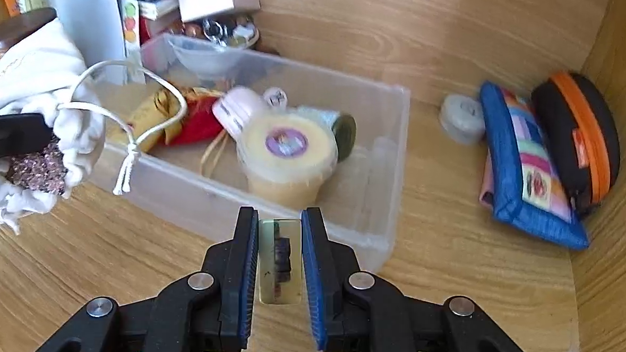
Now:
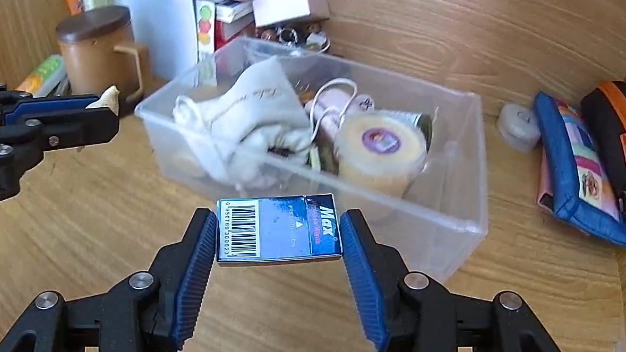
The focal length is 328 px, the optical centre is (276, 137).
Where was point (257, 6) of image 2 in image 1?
[182, 1]
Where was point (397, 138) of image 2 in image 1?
[305, 139]
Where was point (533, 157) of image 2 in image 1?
[478, 151]
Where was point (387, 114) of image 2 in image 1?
[298, 113]
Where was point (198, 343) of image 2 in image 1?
hidden
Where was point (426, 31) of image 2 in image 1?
[361, 20]
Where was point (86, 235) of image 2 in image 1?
[16, 241]
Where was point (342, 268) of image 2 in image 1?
hidden
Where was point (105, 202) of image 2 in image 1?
hidden
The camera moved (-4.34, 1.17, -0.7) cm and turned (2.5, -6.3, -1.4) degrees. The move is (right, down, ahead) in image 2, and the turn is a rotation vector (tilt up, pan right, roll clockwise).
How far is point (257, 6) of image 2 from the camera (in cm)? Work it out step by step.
Same point in image 1: (182, 1)
Lens distortion: too large to triangulate
Estimated depth ≈ 37.5 cm
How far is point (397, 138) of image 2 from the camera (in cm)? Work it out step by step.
Same point in image 1: (305, 139)
Lens distortion: too large to triangulate
Estimated depth ≈ 23.1 cm
